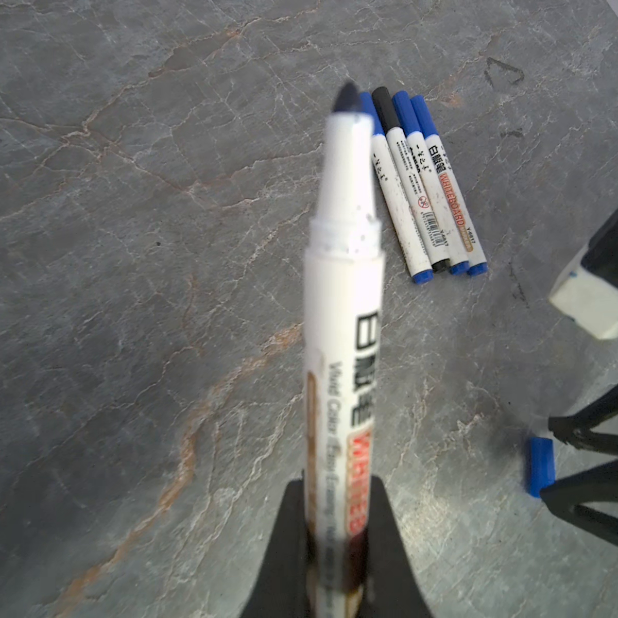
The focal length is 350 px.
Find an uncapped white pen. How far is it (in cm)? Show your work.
Location: (341, 321)
Opposite edges: (304, 349), (378, 349)
Span in pixels = 378 − 304 = 74 px
Actual span ≈ 1.3 cm
Depth = focal length × actual span ÷ span in pixels = 350 × 1.3 ÷ 74 = 6.1 cm
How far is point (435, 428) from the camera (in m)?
0.215
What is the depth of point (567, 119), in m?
0.332
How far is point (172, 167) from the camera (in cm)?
21.2
